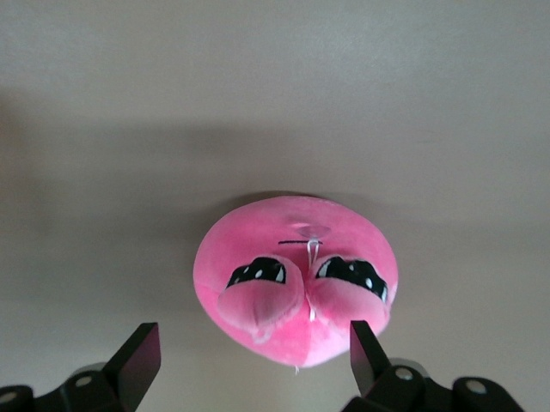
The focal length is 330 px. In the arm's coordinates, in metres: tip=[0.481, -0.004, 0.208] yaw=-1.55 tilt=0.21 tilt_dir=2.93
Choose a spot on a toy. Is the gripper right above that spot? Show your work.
Toy: pixel (290, 268)
Spot straight below the gripper: (263, 272)
Offset right in the image ≈ 0.018 m
Offset up in the image ≈ 0.000 m
Image right, in the arm's axes = (cos(yaw), sin(yaw)) = (cos(-1.55), sin(-1.55)) = (0.021, -1.000)
Image up, in the arm's axes = (-sin(yaw), cos(yaw)) = (1.000, 0.021)
Move = offset right × image right + offset up × image up = 0.018 × (0.021, -1.000) + 0.000 × (1.000, 0.021) = (0.000, -0.018) m
New position = tip + move = (0.481, -0.004) + (0.000, -0.018) = (0.481, -0.022) m
Length of the move = √(0.000² + (-0.018)²) = 0.018 m
Lined up (within 0.02 m)? 0.018 < 0.02, so yes
